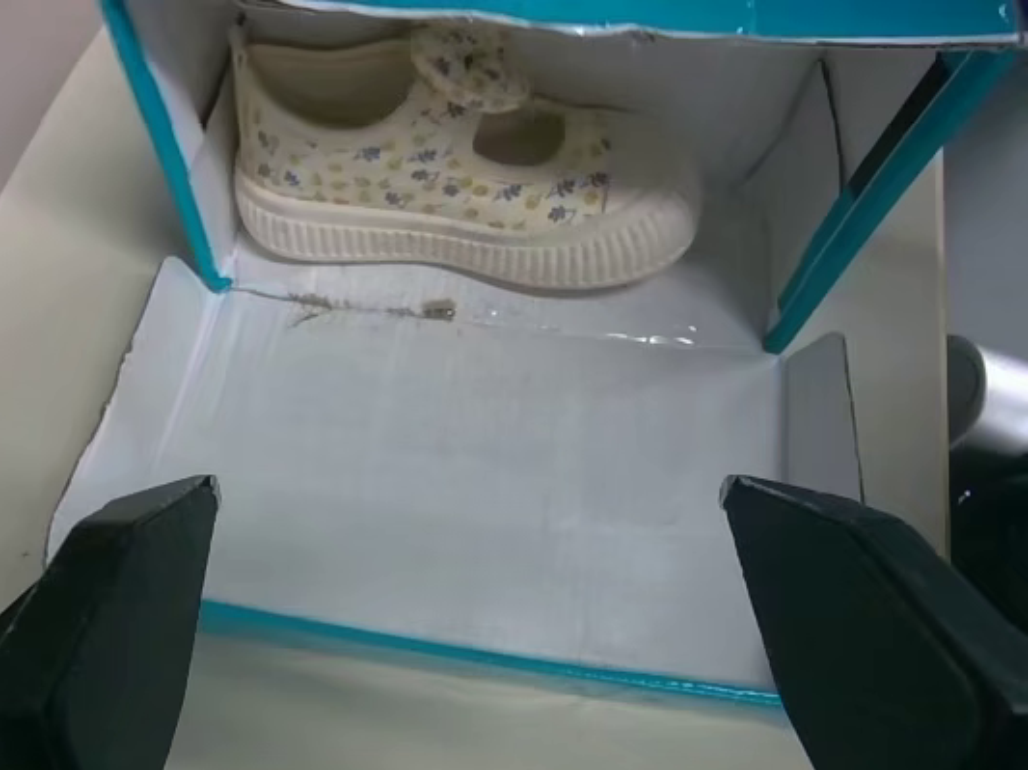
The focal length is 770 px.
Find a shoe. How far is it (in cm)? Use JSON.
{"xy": [400, 149], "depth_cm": 24.0}
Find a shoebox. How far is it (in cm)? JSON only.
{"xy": [469, 467], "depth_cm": 25.7}
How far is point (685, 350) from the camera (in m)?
0.272
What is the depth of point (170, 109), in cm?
21.9
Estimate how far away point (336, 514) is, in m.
0.251
